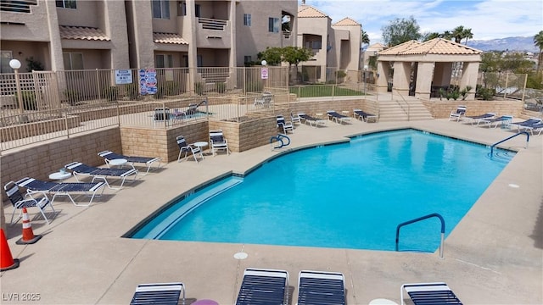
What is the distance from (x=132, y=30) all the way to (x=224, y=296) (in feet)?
68.7

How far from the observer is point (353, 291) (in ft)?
20.5

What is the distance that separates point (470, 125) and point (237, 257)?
21.1 meters

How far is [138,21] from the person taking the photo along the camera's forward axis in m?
22.7

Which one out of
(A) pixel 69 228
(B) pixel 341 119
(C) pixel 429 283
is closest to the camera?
(C) pixel 429 283

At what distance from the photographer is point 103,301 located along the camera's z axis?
6.00m

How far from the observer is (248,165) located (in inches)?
560

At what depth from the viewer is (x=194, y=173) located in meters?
13.1

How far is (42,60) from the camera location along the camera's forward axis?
760 inches

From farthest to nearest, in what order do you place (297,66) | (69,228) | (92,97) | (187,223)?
(297,66) → (92,97) → (187,223) → (69,228)

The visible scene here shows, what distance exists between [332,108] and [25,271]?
67.5 ft

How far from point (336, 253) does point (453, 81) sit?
31352 millimetres

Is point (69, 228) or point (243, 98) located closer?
point (69, 228)

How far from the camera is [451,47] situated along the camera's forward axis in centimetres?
2744

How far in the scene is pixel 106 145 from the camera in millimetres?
14086

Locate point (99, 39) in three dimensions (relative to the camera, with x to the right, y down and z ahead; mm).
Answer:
(-9486, -6254, 20641)

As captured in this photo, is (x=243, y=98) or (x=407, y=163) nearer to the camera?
(x=407, y=163)

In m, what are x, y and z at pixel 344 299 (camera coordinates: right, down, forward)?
(1.08, 2.19, 5.57)

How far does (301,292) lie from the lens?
5.75m

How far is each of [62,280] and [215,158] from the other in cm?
890

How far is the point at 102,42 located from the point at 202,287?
18698 mm

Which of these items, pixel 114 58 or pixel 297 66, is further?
pixel 297 66

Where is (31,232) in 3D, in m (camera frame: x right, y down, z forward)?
(-5.10, 1.71, 7.96)
